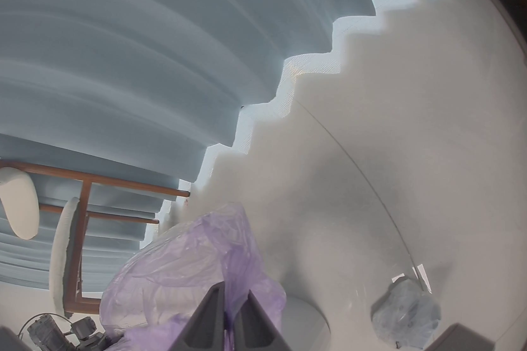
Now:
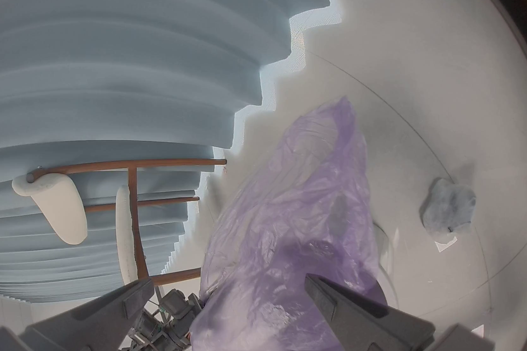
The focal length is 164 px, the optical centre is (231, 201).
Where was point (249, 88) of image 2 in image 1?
[222, 126]
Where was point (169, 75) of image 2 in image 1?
[134, 97]
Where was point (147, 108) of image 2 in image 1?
[112, 124]
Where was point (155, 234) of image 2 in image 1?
[109, 246]
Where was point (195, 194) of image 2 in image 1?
[154, 217]
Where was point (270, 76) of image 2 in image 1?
[250, 117]
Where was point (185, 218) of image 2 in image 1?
[141, 238]
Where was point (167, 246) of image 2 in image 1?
[120, 260]
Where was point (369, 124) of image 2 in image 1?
[338, 197]
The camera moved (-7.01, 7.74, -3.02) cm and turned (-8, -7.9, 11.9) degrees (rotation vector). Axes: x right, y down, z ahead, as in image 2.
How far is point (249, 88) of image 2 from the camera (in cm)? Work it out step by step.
In image 1: (222, 126)
Lens distortion: too large to triangulate
Depth ~ 42.6 cm
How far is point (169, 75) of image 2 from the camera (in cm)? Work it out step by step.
In image 1: (134, 97)
Lens distortion: too large to triangulate
Depth ~ 31.5 cm
